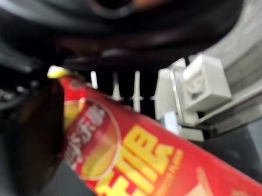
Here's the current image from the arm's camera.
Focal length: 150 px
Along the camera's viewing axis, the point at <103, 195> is seven centimetres out.
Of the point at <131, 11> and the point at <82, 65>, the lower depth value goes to the point at <131, 11>.
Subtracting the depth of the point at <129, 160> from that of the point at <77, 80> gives two centimetres.
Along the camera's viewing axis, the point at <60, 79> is nine centimetres out.
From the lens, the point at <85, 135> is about eight centimetres away.
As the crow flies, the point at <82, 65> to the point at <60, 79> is three centimetres.
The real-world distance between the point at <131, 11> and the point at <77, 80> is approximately six centimetres.
